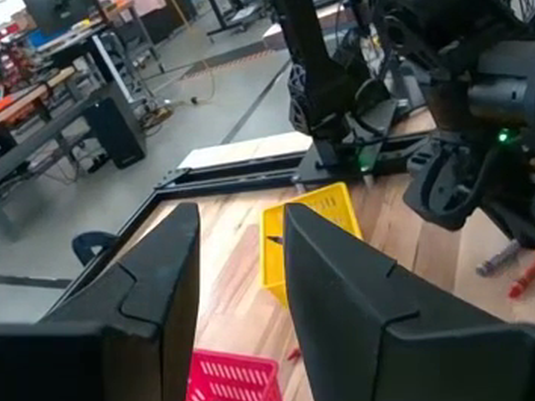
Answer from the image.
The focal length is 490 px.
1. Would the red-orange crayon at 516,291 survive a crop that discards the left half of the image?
yes
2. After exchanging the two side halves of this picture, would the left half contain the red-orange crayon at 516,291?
yes
